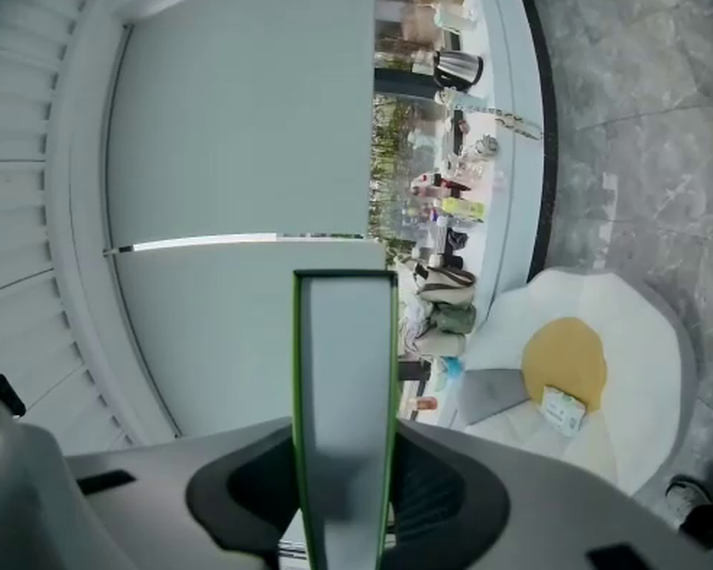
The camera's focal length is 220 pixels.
Given the book at (344,411) and the spot at pixel (475,239), the farther one from the lens is the spot at pixel (475,239).
When the spot at pixel (181,265) and the spot at pixel (410,220) are compared by camera distance, the farther is the spot at pixel (410,220).
The extra depth of the spot at pixel (203,400) over the spot at pixel (342,220) is 11.3 in.
From where the picture was taken, the spot at pixel (342,462) is about 3.0 in away.
The estimated depth of the spot at pixel (281,426) from the camera is 3.4 in.
